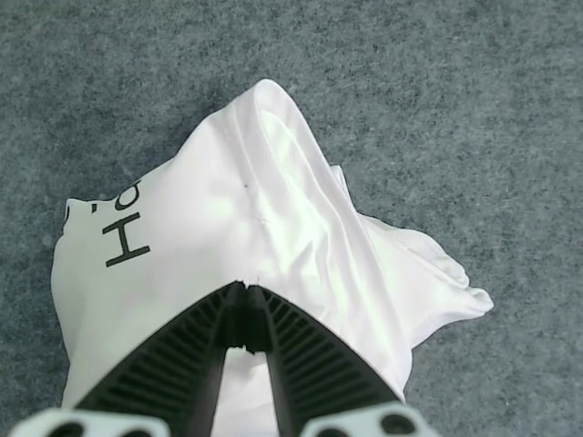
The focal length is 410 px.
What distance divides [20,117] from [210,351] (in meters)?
0.207

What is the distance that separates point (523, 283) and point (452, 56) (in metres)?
0.117

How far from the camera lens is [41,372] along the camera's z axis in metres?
0.209

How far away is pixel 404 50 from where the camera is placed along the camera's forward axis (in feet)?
0.691

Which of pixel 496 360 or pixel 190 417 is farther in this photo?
pixel 496 360

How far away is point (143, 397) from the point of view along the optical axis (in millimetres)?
81

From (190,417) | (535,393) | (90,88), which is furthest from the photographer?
(90,88)

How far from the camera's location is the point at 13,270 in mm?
218

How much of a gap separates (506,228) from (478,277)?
2.7cm

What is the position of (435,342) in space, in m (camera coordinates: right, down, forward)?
(0.065, 0.058, 0.194)

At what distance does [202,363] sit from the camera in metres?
0.092

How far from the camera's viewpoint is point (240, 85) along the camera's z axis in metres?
0.213

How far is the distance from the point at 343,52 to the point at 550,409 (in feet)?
0.641

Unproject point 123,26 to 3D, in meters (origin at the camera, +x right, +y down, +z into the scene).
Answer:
(-0.096, -0.106, 0.228)

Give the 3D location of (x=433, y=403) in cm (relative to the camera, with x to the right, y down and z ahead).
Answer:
(6.3, 8.6, 19.1)

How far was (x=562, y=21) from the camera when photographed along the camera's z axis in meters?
0.204

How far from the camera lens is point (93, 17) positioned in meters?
0.232

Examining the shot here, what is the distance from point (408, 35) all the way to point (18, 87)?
216 millimetres

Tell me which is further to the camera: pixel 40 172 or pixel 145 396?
pixel 40 172

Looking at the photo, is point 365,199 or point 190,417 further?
point 365,199

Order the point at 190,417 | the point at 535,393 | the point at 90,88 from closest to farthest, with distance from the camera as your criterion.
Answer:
the point at 190,417 < the point at 535,393 < the point at 90,88

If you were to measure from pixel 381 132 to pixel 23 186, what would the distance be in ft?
0.633

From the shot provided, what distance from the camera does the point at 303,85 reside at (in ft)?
0.693
